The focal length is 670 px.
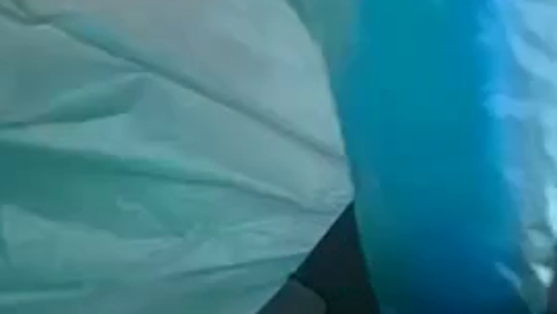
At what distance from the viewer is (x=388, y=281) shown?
2.87 inches

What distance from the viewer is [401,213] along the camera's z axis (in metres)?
0.071

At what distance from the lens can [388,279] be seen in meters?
0.073

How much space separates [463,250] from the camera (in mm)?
68

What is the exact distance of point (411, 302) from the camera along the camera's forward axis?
0.234 ft
